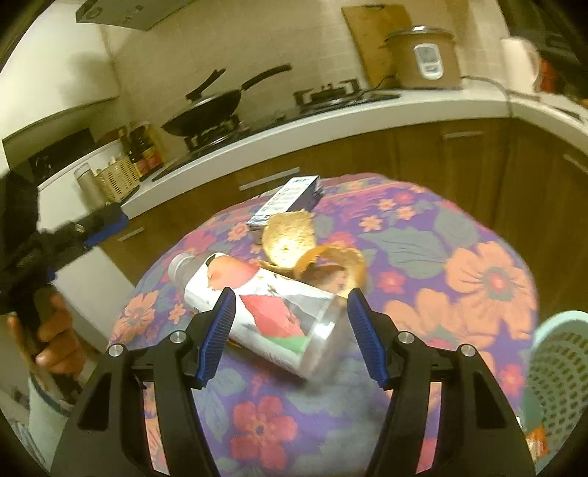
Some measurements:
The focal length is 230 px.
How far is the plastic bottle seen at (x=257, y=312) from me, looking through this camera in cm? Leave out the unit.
14.1
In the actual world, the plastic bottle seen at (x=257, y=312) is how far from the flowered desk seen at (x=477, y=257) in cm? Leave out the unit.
21.5
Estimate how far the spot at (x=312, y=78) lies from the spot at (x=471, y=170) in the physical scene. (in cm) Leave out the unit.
73.6
